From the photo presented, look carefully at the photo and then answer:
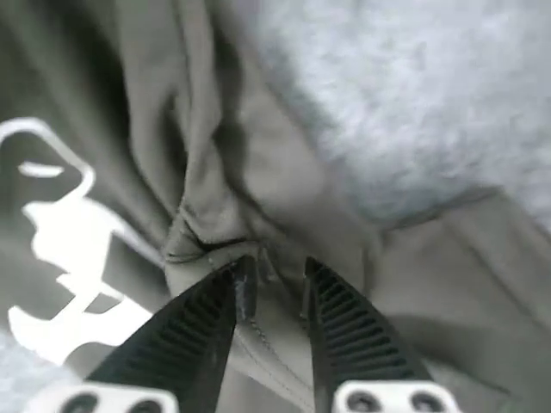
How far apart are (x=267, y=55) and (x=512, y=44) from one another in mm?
70

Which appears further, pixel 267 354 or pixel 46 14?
pixel 267 354

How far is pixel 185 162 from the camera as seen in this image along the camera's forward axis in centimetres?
12.7

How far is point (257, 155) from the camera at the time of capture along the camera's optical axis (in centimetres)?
12.5

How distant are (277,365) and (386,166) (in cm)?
8.6

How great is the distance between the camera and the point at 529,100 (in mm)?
119

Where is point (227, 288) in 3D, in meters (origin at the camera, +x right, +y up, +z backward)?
(-0.013, -0.025, -0.113)

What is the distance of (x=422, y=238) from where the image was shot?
13.7cm

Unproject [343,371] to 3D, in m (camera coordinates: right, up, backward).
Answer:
(0.015, -0.035, -0.083)

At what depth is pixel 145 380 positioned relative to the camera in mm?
79

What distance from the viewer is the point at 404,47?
11.3cm

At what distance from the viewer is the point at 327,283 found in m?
0.115

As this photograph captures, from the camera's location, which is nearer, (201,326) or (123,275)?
(201,326)

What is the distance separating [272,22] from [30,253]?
4.52 inches

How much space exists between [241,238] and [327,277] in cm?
3.4

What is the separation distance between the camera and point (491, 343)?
5.82 inches

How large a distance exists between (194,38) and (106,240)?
2.98 inches

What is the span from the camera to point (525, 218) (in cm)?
13.3

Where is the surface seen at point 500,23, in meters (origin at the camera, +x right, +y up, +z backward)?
(0.064, 0.050, -0.109)

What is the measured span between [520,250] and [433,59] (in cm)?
7.1

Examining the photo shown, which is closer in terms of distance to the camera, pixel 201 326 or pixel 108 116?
pixel 201 326
